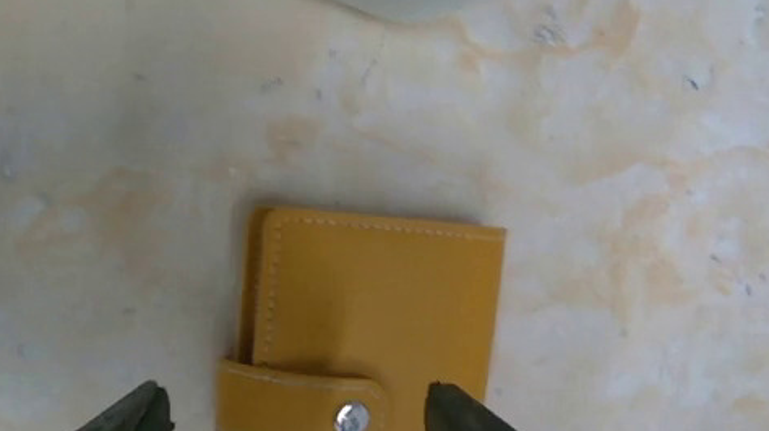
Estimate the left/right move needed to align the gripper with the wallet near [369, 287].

1.7 cm to the right or so.

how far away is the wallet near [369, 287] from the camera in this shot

Roughly 18.7 cm from the viewpoint.

